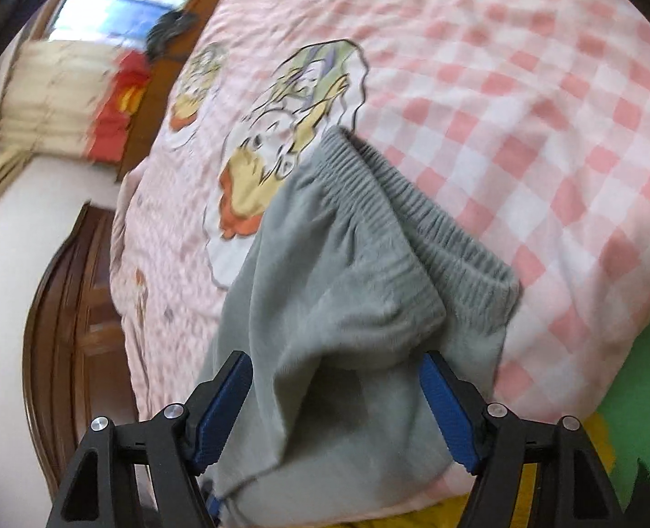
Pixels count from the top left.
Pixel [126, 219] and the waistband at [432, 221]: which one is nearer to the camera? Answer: waistband at [432, 221]
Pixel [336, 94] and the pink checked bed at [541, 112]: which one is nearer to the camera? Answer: pink checked bed at [541, 112]
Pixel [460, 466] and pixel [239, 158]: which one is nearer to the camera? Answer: pixel [460, 466]
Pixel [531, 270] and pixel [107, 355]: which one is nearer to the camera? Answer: pixel [531, 270]
